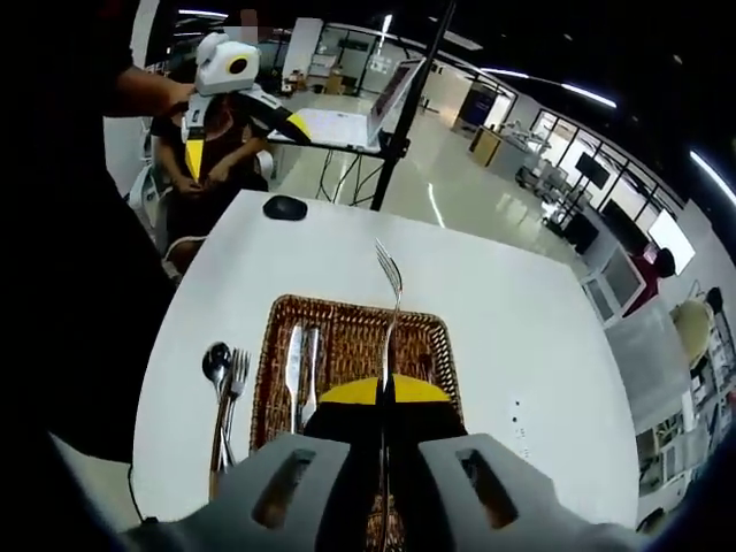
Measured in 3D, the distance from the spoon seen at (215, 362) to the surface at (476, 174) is 4.6m.
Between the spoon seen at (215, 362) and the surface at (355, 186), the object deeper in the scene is the surface at (355, 186).
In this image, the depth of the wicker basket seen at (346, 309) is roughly 0.3m.
